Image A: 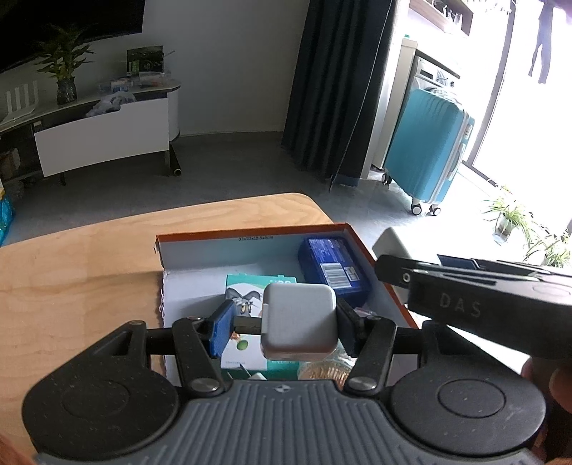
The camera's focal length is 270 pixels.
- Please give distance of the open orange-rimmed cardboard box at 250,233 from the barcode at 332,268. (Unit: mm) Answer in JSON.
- {"answer_mm": 93}
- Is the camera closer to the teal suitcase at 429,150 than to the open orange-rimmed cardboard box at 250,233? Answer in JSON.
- {"answer": false}
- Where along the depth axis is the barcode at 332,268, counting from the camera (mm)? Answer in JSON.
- {"answer_mm": 268}
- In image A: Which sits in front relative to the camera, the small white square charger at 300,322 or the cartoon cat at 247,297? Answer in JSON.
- {"answer": "small white square charger"}
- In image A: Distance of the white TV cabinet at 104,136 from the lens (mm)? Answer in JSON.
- {"answer_mm": 771}
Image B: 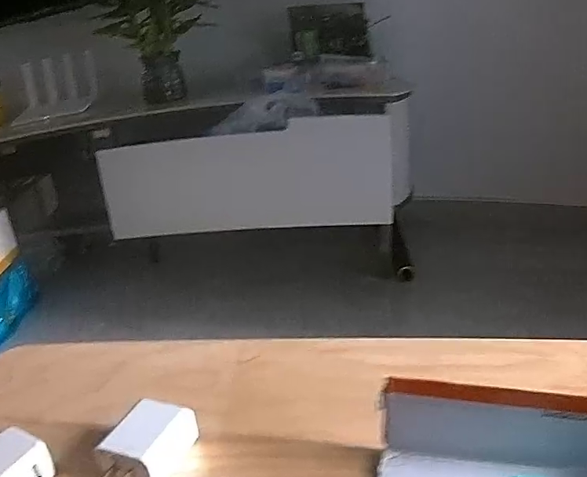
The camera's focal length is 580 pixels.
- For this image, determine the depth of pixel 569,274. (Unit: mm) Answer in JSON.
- {"answer_mm": 1300}
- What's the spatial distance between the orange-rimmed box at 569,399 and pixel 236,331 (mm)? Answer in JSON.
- {"answer_mm": 913}
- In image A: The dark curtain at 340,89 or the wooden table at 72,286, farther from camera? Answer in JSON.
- {"answer": "dark curtain"}
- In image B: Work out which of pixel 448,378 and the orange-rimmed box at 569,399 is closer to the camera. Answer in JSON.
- {"answer": "orange-rimmed box at 569,399"}
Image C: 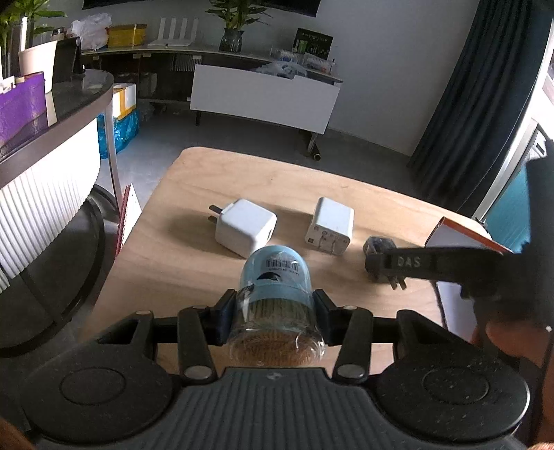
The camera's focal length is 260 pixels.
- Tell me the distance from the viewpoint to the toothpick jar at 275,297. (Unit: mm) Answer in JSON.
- {"answer_mm": 116}
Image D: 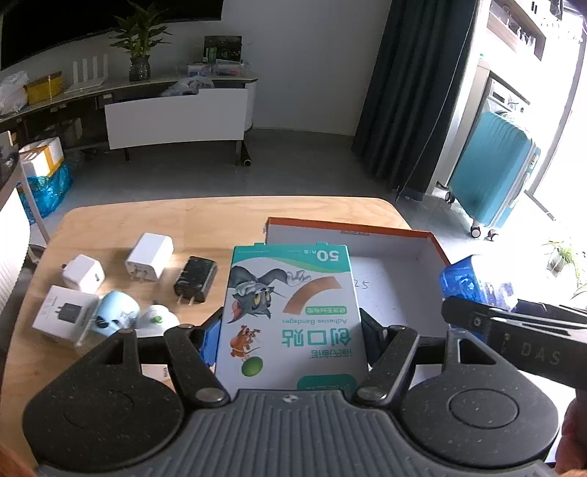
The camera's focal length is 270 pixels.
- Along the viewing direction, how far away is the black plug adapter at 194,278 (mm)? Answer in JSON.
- {"answer_mm": 257}
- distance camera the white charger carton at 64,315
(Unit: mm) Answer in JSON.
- {"answer_mm": 187}
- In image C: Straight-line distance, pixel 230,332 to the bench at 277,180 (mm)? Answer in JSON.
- {"answer_mm": 226}
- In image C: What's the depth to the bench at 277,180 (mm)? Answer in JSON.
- {"answer_mm": 305}
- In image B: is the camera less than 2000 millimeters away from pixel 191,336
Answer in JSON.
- {"answer": true}
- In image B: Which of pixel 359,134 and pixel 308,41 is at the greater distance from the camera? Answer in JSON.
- {"answer": "pixel 308,41"}
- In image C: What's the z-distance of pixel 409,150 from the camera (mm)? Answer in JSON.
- {"answer_mm": 1478}
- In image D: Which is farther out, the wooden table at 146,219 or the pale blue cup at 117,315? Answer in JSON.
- {"answer": "wooden table"}
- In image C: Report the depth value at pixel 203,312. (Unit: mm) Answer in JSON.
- {"answer_mm": 101}
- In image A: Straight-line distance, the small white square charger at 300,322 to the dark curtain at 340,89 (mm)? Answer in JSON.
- {"answer_mm": 1160}
